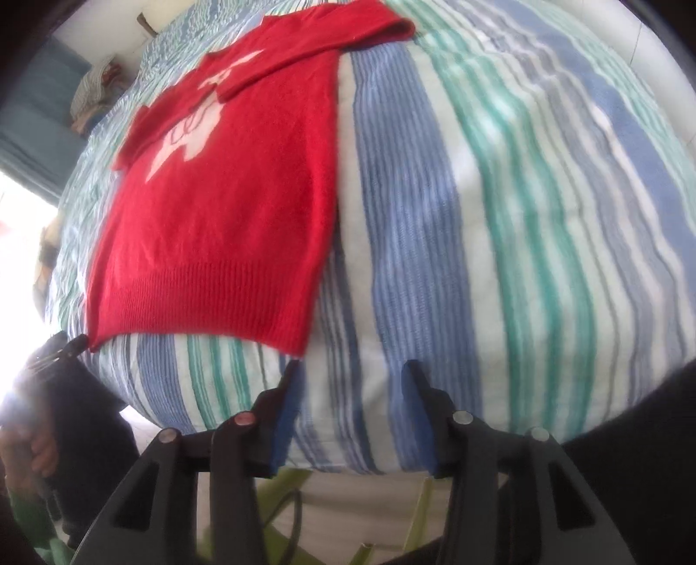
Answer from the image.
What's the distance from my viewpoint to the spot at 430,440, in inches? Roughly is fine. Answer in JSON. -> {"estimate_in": 3}
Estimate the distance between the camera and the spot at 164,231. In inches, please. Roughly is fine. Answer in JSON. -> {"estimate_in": 7}
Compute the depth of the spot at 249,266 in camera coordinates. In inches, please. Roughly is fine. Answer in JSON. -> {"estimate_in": 6}
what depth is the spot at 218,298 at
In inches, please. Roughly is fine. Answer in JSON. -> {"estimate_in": 6}
